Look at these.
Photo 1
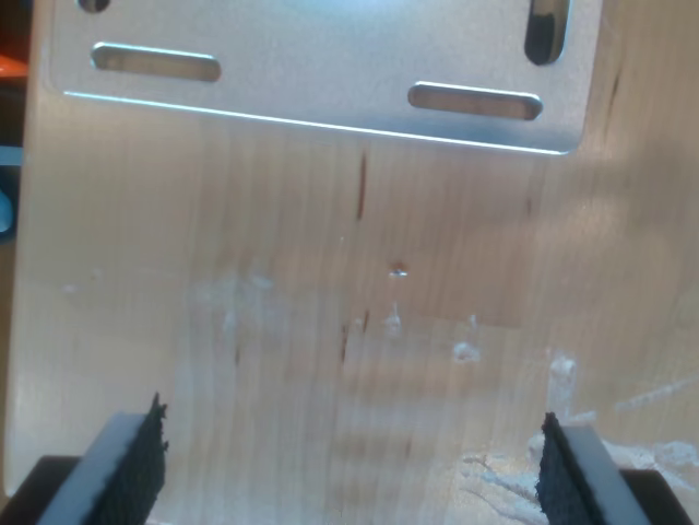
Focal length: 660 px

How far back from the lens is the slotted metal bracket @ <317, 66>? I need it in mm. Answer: 158 millimeters
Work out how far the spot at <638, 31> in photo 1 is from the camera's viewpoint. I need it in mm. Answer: 160 millimeters
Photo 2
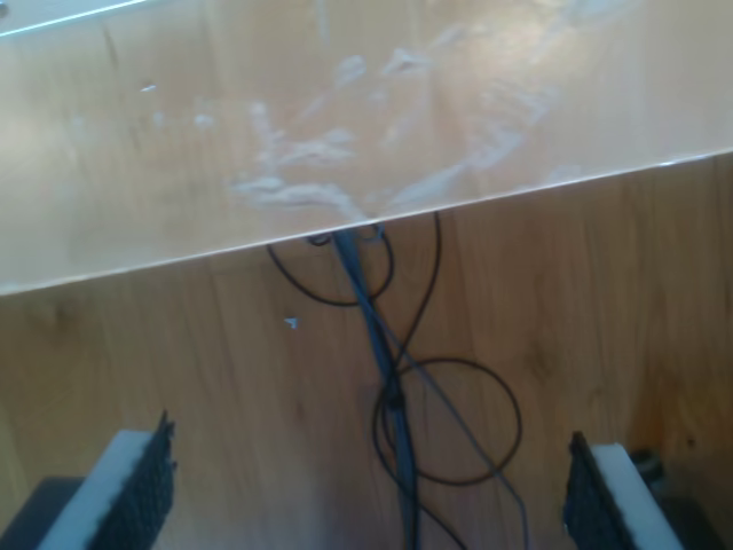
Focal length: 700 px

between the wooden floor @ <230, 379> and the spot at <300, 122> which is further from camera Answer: the wooden floor @ <230, 379>
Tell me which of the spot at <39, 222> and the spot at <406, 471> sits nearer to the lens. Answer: the spot at <39, 222>
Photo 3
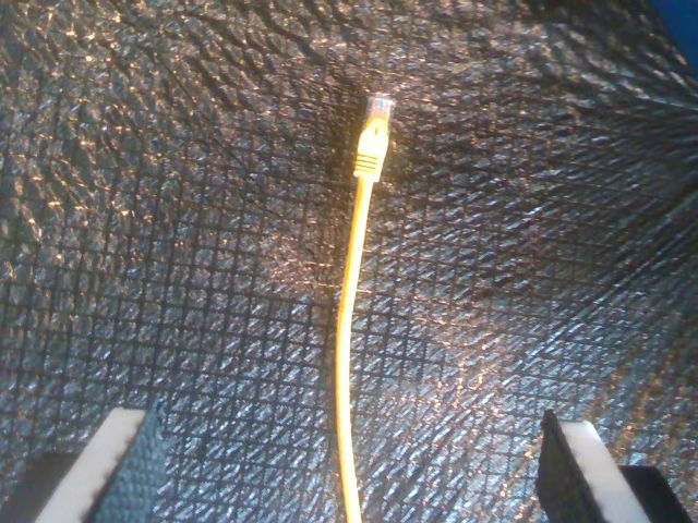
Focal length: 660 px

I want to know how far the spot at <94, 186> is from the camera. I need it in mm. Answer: 284 millimeters
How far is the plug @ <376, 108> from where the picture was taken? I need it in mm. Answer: 295 millimeters
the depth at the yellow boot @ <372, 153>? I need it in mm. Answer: 288 millimeters
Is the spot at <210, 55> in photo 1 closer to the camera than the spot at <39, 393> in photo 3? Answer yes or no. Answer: yes
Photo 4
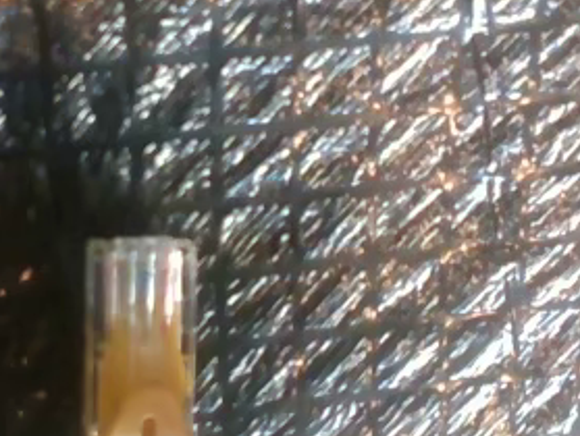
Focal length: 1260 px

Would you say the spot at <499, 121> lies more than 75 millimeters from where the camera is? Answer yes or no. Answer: yes
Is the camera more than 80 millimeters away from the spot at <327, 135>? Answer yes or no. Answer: yes
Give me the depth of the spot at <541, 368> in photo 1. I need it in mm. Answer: 170 millimeters
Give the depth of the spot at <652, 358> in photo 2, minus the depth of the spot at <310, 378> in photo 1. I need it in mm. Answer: 206 millimeters
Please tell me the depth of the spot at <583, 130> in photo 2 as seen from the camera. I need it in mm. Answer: 315 millimeters
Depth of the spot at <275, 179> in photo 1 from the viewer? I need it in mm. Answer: 166 millimeters
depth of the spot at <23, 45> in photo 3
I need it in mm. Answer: 279 millimeters
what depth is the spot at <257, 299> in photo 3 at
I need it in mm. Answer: 293 millimeters
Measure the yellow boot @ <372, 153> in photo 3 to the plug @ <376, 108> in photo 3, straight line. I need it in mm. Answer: 22 millimeters
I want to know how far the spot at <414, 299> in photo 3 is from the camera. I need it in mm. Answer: 300 millimeters
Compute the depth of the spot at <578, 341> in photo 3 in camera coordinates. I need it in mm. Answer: 305 millimeters
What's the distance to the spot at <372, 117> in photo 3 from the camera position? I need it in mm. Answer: 294 millimeters
